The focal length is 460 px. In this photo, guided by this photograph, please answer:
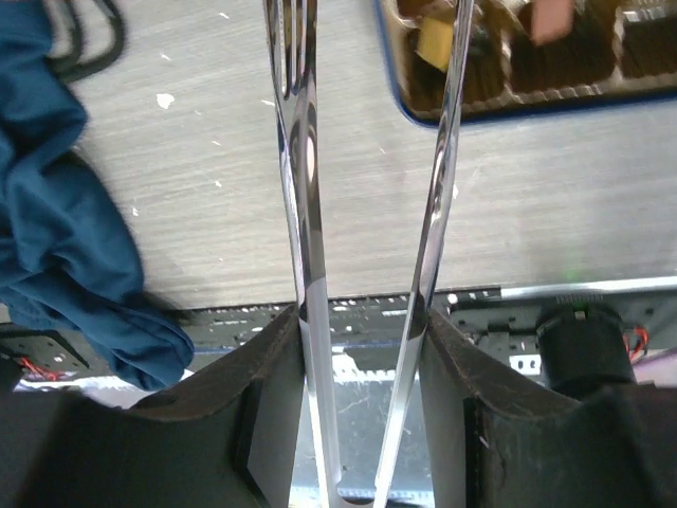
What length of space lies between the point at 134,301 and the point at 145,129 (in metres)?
0.175

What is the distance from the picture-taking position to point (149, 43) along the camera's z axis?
0.256m

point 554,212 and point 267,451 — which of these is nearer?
point 267,451

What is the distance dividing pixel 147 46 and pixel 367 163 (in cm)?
13.9

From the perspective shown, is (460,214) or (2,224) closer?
(460,214)

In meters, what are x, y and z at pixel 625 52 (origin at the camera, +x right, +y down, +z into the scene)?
(0.116, -0.081, 0.176)

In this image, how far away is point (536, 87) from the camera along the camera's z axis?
0.614 ft

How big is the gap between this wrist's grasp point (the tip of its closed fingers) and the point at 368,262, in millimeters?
205

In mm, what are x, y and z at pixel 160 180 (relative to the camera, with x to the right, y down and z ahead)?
(-123, -51, 326)

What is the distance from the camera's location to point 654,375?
1.285 feet

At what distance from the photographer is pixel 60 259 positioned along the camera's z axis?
0.376 metres

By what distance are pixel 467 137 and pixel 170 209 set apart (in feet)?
0.709

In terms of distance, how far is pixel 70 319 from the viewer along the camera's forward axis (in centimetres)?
37.8

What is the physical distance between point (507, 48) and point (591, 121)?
9.0cm

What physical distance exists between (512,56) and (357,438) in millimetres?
506

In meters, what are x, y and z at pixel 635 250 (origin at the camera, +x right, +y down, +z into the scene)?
(0.206, -0.003, 0.302)

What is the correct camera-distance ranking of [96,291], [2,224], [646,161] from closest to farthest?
[646,161]
[2,224]
[96,291]

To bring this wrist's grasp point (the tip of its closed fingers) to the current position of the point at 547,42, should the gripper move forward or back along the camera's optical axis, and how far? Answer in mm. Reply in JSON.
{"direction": "forward", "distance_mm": 35}

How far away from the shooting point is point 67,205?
1.041 ft

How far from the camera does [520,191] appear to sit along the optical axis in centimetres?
28.4

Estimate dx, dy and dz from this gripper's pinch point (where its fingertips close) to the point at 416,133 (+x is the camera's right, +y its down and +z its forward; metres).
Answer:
(0.039, -0.091, 0.119)

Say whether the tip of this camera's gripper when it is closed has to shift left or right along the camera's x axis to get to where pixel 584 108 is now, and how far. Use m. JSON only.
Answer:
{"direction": "right", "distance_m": 0.096}

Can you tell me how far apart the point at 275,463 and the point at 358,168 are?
223 millimetres

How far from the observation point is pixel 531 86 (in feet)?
0.616

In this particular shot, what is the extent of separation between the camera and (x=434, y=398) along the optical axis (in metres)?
0.098

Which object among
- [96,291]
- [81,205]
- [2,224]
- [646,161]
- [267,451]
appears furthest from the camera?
[96,291]

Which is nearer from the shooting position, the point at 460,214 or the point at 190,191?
the point at 460,214
